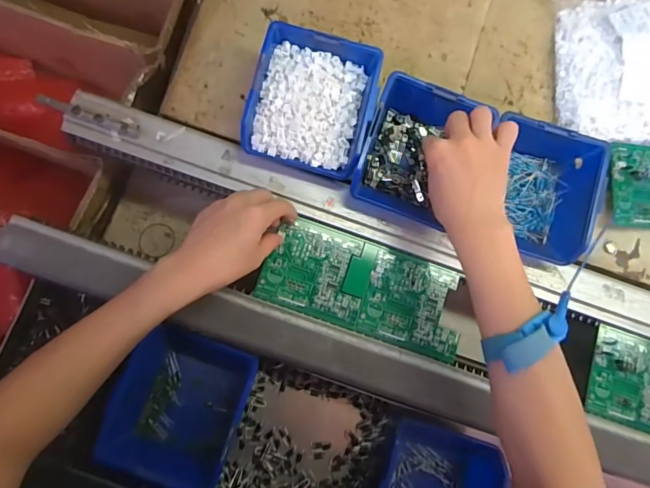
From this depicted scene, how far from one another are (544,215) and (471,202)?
0.162m

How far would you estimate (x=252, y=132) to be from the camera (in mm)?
443

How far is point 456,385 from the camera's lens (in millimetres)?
440

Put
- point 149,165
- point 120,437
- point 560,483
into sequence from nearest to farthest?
point 560,483
point 120,437
point 149,165

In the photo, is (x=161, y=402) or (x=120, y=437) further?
(x=161, y=402)

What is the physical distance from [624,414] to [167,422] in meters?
0.482

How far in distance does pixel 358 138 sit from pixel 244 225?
0.144 m

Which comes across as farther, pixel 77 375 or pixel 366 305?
pixel 366 305

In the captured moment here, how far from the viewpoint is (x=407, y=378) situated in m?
0.448

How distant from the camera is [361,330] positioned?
18.19 inches

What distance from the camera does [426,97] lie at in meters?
0.450

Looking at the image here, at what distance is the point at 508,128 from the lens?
401 millimetres

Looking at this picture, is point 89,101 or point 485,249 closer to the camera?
point 485,249

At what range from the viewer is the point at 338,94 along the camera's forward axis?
1.487 ft

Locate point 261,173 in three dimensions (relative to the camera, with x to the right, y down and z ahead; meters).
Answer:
(-0.068, -0.074, 0.467)

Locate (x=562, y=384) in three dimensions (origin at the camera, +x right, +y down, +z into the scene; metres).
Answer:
(0.180, 0.106, 0.341)

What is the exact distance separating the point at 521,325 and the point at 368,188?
8.10 inches

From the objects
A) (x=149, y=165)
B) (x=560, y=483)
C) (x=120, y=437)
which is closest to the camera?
(x=560, y=483)

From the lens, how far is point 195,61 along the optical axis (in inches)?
19.29

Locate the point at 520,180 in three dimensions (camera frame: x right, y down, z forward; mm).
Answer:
(216, -71, 494)

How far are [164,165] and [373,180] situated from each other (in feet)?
0.735

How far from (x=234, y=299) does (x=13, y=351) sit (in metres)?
0.223

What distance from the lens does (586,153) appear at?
0.477 m
